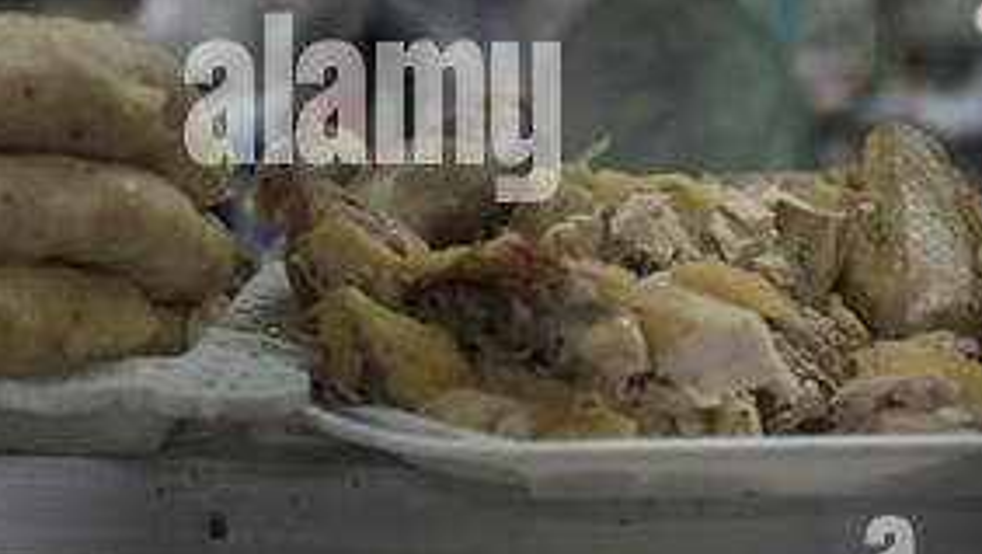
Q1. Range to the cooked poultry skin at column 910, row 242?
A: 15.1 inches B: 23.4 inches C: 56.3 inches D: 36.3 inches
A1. B

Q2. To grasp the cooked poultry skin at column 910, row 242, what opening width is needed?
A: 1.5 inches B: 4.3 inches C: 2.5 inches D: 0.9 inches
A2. A

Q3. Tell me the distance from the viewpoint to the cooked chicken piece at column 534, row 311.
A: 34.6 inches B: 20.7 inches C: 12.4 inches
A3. B

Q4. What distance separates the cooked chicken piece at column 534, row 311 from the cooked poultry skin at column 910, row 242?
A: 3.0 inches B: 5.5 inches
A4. B

